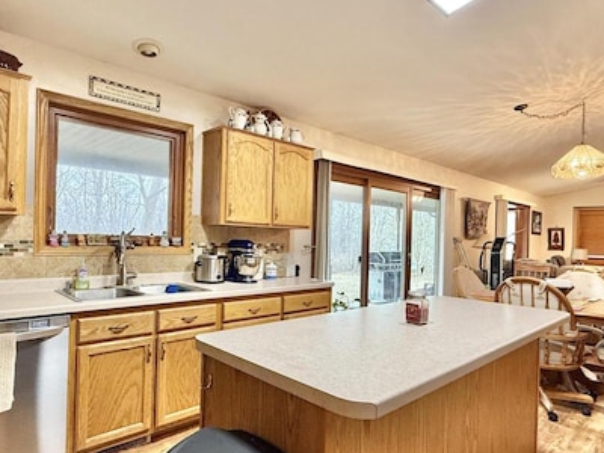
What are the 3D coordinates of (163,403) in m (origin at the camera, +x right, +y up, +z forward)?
(-0.80, -1.03, 2.33)

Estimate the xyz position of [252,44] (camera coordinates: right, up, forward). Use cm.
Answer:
(-30, 110, 252)

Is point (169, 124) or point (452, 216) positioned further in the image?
point (452, 216)

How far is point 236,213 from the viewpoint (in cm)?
303

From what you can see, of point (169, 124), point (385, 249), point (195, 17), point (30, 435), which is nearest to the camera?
point (30, 435)

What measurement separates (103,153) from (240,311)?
1.38 meters

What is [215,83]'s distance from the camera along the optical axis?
9.78 feet

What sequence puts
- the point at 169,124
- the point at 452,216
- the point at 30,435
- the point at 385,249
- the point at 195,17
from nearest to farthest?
the point at 30,435
the point at 195,17
the point at 169,124
the point at 385,249
the point at 452,216

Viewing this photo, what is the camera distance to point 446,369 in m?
1.12

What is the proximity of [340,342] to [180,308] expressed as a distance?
51.5 inches

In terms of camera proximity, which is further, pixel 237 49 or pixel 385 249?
pixel 385 249

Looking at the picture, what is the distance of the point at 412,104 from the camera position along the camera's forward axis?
352 centimetres

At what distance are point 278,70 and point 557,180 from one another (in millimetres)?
6499

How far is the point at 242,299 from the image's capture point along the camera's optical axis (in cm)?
269

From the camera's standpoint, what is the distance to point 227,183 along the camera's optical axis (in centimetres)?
298

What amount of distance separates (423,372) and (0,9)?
8.38ft

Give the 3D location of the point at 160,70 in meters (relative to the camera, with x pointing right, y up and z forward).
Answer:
(-0.95, 1.04, 2.78)

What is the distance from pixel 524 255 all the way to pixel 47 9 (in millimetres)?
8471

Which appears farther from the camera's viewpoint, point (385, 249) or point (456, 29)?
point (385, 249)

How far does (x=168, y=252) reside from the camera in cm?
294

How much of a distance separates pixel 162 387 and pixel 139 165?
1.49 meters

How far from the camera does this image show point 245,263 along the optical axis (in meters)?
3.14

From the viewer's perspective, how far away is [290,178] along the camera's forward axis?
3353mm
